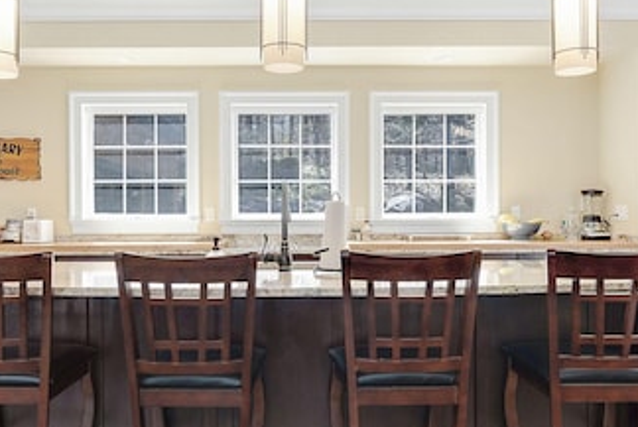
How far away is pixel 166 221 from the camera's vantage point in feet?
17.2

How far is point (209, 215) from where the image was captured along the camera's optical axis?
17.2 ft

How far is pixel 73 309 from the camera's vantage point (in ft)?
8.51

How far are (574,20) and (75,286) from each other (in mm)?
2131

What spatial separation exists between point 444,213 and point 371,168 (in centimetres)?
72

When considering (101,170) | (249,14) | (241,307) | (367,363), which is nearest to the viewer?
(367,363)

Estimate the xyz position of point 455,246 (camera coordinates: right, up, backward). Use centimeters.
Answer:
(99, -24, -490)

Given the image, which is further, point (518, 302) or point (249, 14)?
point (249, 14)

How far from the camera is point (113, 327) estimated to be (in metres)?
2.59

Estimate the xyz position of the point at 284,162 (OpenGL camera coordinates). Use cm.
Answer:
(-29, 42, -534)

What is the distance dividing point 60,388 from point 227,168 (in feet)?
10.3

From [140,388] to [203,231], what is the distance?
3.12 meters

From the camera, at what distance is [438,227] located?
5336 mm

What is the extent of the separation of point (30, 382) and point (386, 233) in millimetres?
3498

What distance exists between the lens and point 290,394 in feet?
8.66

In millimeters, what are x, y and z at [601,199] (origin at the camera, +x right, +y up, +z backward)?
(2184, 110, -5272)

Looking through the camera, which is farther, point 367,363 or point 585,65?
point 585,65

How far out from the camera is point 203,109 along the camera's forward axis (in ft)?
17.2

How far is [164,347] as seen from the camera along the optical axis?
2.12m

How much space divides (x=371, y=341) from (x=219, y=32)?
3.03 m

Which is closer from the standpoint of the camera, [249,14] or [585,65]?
[585,65]

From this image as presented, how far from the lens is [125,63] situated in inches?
198

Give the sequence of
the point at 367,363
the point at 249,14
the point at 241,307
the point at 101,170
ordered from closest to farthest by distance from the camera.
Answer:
the point at 367,363 < the point at 241,307 < the point at 249,14 < the point at 101,170
